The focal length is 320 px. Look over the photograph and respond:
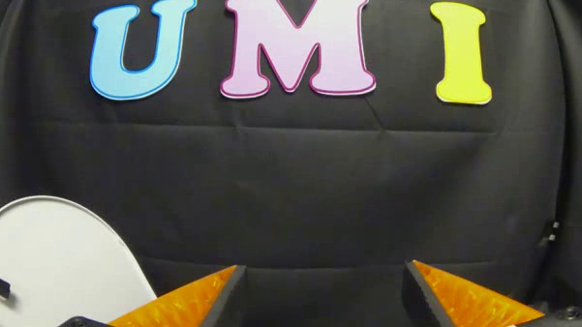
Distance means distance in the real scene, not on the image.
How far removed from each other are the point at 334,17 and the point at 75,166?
80.9 centimetres

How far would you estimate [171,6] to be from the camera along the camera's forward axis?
70.0 cm

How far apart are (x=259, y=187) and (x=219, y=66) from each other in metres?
0.332

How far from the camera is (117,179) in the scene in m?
0.718

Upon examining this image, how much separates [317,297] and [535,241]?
62.4 cm

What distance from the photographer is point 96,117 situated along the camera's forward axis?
2.343ft

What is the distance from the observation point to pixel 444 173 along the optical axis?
0.677 m

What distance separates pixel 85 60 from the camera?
71.1 centimetres

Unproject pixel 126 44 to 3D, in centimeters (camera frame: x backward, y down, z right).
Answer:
(-70.7, -34.5, -44.9)

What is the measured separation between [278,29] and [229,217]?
0.512 m

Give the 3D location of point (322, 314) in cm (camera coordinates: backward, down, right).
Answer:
(-71.0, 43.8, 6.8)

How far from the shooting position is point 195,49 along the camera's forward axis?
698 mm

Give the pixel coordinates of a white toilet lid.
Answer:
[56,266]

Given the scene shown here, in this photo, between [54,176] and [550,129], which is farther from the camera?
[54,176]

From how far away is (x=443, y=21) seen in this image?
65.3 centimetres

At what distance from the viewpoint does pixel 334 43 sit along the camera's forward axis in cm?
67.6
